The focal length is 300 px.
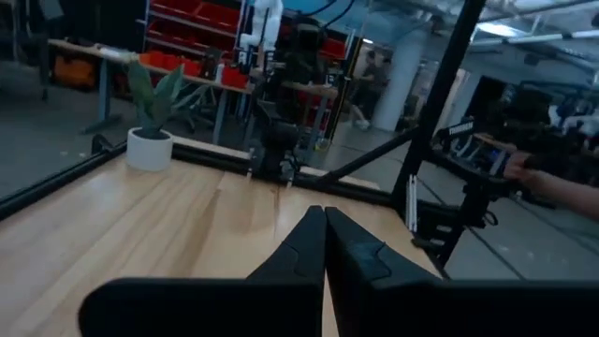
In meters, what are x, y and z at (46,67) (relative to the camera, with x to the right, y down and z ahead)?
(-2.806, -1.139, 3.294)

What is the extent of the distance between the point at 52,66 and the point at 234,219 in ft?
15.422

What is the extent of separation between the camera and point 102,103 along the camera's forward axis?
10.470 feet

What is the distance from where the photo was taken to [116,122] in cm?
337.1

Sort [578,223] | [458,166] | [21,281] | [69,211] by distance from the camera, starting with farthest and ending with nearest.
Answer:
[578,223] > [458,166] > [69,211] > [21,281]

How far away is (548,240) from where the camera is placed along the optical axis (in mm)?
3552

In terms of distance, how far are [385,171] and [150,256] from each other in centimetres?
309.1

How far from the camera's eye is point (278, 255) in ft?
0.230

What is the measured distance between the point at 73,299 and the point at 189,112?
358.8cm

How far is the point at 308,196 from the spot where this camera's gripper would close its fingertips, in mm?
675

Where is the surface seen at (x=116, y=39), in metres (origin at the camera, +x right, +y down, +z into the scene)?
(-2.237, -1.592, 3.624)

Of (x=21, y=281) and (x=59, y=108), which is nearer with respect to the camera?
(x=21, y=281)

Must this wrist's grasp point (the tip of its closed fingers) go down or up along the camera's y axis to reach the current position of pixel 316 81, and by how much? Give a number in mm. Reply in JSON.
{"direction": "up", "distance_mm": 198}

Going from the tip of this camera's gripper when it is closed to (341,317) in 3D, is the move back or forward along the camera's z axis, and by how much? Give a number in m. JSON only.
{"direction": "back", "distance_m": 0.027}

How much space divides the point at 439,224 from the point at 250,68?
236.5 cm

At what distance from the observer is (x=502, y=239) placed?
10.634 ft

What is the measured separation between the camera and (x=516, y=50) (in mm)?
4816

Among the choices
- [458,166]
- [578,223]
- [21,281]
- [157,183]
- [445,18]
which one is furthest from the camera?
[445,18]

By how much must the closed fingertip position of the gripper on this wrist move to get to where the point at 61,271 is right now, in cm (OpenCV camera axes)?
(-30.6, 10.5, 26.0)

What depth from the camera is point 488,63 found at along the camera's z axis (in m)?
4.924

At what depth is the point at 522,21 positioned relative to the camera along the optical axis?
15.397 ft

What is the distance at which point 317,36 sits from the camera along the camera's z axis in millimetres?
647

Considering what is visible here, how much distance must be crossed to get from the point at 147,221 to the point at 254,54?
2.524 meters

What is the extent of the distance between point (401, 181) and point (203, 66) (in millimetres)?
2611

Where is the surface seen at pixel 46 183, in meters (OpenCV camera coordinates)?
(-0.427, 0.021, 0.501)

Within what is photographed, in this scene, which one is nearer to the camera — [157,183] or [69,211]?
[69,211]

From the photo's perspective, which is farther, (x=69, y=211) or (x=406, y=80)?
(x=406, y=80)
